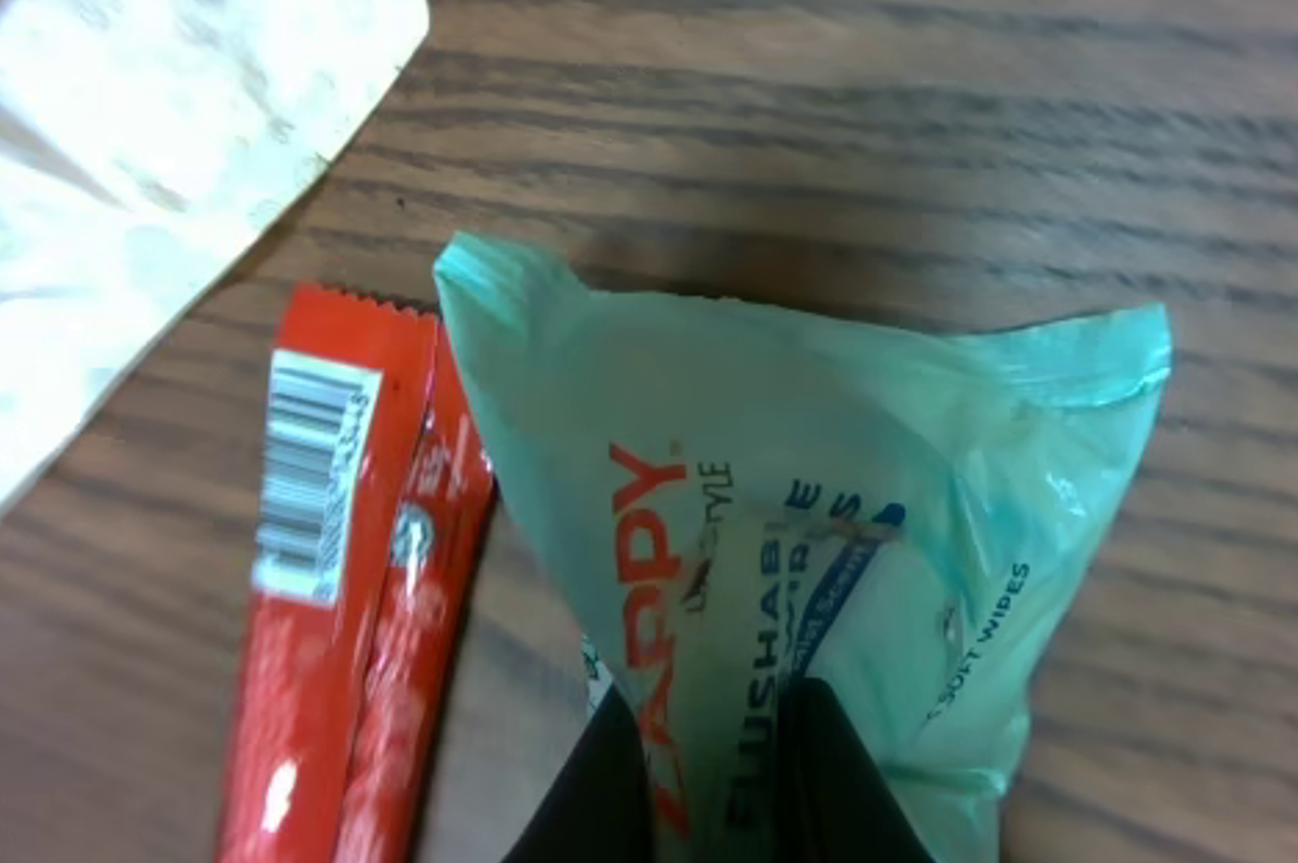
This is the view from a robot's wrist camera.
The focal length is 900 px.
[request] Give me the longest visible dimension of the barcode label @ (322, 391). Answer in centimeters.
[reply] My estimate is 3.3cm.
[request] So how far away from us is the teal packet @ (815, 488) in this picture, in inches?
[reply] About 4.1in from the camera.
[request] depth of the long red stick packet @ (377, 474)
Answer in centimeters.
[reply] 12.0cm.
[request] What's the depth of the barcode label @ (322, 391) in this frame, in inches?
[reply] Somewhere near 4.7in.
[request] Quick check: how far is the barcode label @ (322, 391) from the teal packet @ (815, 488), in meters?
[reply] Looks like 0.068m.
